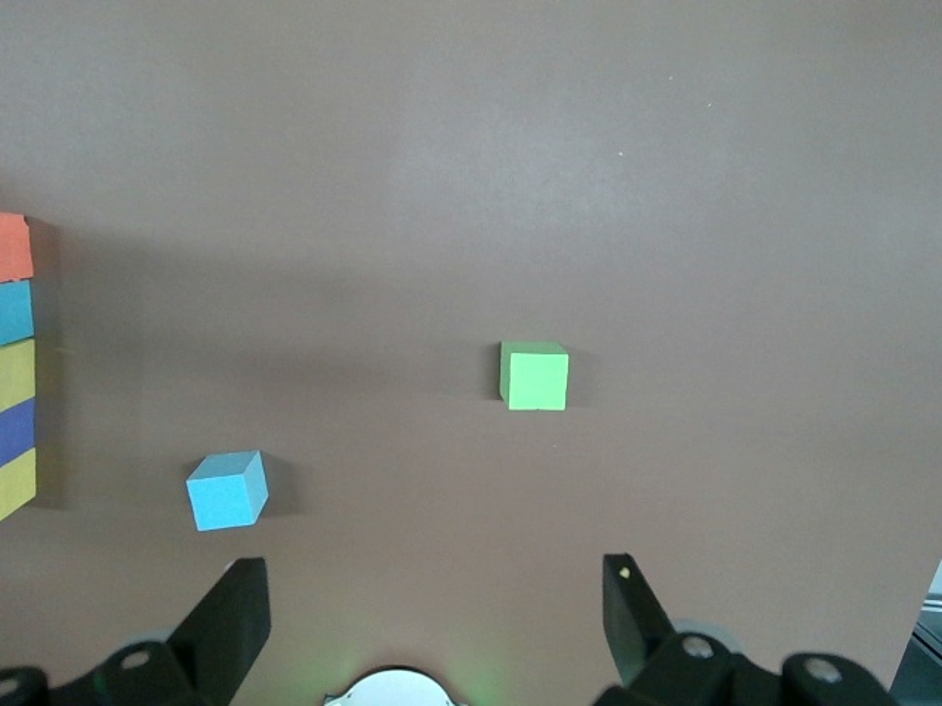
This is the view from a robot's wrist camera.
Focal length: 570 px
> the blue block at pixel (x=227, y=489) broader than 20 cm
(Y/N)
N
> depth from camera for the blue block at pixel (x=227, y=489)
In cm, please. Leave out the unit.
57.8
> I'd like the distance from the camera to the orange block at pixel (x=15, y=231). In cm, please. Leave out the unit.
54.5
